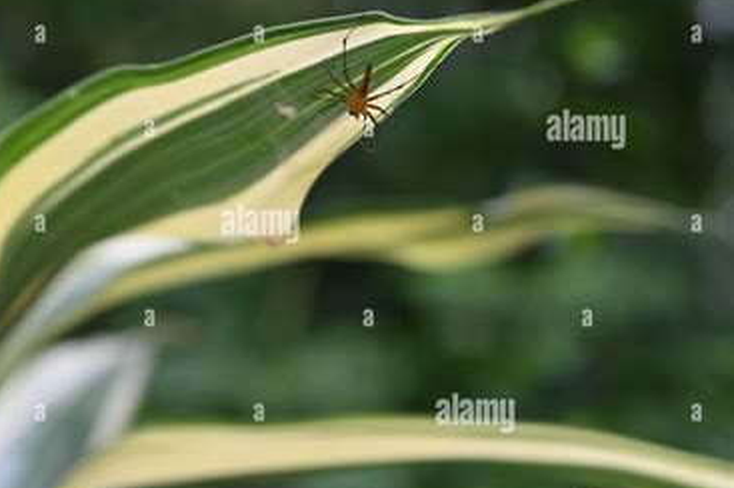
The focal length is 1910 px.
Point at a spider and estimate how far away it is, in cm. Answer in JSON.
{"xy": [361, 91], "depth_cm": 41.0}
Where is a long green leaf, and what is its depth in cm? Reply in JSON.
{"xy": [317, 239], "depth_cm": 48.4}
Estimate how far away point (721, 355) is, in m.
0.552
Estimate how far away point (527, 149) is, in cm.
55.6
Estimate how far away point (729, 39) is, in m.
0.558
